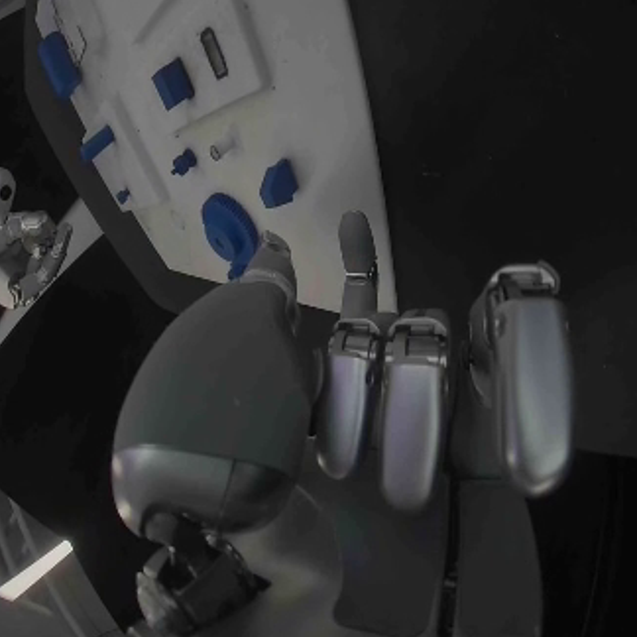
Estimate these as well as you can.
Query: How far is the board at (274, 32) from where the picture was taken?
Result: 10.2 centimeters
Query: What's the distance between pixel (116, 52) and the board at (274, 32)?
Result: 17.1 centimeters
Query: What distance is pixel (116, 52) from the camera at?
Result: 14.2 centimeters
